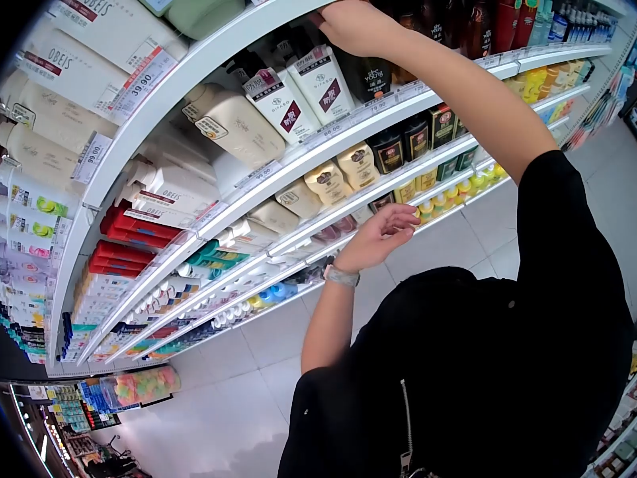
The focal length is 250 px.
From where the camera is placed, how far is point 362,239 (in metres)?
0.400

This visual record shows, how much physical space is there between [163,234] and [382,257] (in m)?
0.468

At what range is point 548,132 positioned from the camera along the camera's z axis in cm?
16.6

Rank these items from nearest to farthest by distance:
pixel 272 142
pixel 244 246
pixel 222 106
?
pixel 222 106, pixel 272 142, pixel 244 246

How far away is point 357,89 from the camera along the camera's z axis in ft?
1.286

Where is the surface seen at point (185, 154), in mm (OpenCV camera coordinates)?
(-309, -193, 480)

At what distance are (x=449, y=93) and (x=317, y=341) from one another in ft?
1.420

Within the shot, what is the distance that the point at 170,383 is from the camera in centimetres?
163.3

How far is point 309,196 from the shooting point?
68.9 centimetres

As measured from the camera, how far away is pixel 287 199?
2.062ft

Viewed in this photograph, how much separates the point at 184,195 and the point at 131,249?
0.234 metres

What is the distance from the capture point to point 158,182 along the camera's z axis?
355mm

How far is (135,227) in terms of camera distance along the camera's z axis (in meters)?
0.404

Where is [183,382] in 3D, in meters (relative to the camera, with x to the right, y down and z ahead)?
(-1.266, 1.281, 1.706)

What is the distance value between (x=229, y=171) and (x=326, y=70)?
1.079 ft

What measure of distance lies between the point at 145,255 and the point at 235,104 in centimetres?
44.4

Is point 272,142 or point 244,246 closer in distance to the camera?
point 272,142

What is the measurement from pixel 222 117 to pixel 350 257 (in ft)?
1.005

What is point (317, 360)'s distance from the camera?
16.10 inches

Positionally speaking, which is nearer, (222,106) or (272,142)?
(222,106)

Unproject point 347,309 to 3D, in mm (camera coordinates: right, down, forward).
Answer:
(51, 128, 428)

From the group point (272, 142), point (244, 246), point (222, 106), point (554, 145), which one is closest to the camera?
point (554, 145)
